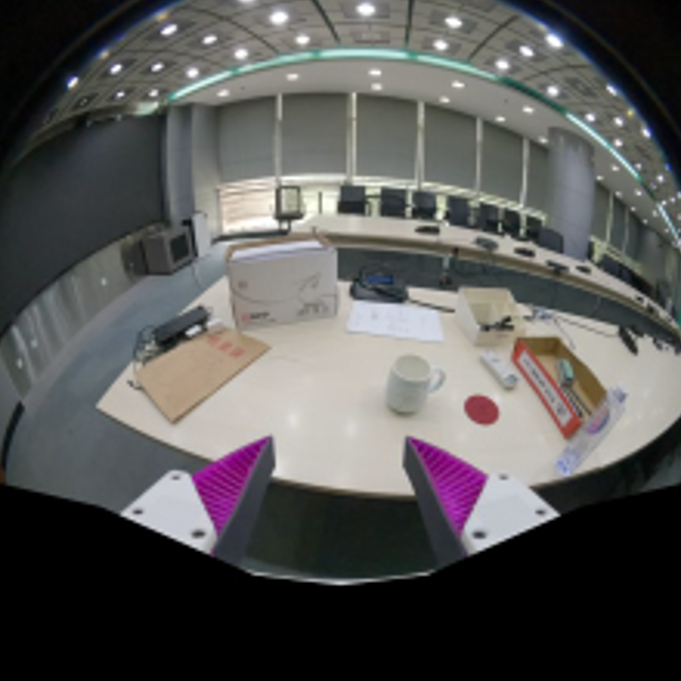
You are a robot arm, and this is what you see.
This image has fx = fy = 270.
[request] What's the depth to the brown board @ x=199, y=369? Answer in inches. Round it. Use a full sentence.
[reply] In this image, the depth of the brown board @ x=199, y=369 is roughly 25 in.
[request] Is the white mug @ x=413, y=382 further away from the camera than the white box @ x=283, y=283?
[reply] No
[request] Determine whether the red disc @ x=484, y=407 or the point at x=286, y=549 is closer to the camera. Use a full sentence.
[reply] Between the red disc @ x=484, y=407 and the point at x=286, y=549, the one that comes first in depth is the red disc @ x=484, y=407.
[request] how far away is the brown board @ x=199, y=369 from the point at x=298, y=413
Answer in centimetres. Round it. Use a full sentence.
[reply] As the crow flies, the point at x=298, y=413 to the brown board @ x=199, y=369 is 30 cm.
